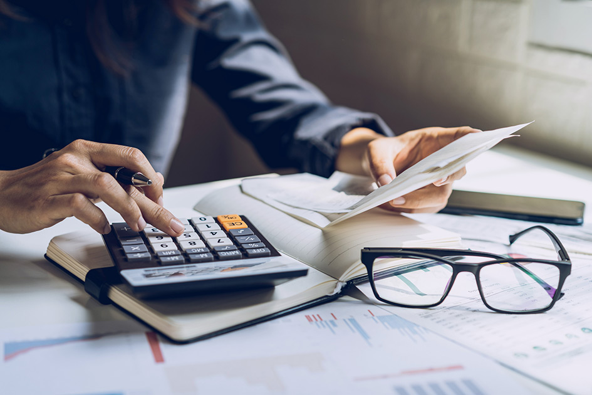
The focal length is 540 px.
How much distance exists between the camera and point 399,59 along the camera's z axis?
4.30 ft

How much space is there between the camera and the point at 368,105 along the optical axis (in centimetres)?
143

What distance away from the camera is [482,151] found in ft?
1.72

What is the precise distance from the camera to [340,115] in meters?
0.95

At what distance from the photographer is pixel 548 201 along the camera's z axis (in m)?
0.73

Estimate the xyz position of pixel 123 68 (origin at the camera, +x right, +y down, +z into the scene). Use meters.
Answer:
(-0.34, -0.25, 1.06)

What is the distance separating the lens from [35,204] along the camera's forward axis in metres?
0.53

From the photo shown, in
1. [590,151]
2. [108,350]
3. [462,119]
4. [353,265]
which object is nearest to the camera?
[108,350]

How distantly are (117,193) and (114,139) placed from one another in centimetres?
62

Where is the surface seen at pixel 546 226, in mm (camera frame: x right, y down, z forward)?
(313, 36, 680)

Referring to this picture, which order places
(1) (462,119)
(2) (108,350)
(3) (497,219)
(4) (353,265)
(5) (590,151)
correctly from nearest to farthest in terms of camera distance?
1. (2) (108,350)
2. (4) (353,265)
3. (3) (497,219)
4. (5) (590,151)
5. (1) (462,119)

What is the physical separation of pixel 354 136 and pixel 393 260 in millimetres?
403

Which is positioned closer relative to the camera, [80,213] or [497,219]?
[80,213]

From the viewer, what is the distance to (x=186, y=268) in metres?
0.45

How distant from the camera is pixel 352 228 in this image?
56 cm

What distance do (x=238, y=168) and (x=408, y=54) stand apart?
3.14ft

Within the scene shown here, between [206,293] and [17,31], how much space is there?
74 centimetres

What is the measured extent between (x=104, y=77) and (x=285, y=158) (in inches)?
14.9

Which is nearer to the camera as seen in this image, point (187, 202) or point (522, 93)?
point (187, 202)

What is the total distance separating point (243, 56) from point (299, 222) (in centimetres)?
66

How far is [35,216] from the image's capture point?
20.8 inches

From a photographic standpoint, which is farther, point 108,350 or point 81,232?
point 81,232

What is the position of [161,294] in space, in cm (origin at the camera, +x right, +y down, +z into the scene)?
(-11, 8, 43)
